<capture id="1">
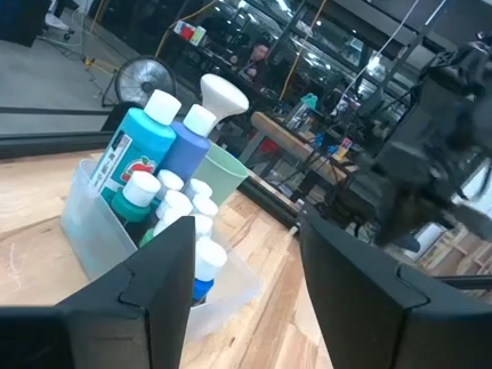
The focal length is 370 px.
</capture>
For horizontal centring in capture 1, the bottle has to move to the right.
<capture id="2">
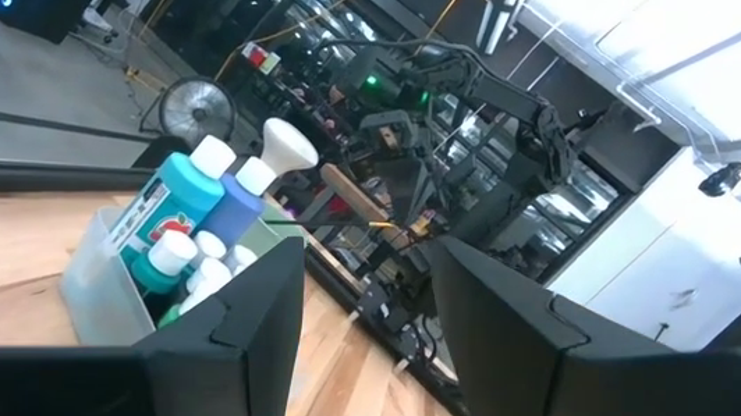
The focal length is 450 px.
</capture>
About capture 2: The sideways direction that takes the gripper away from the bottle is right.
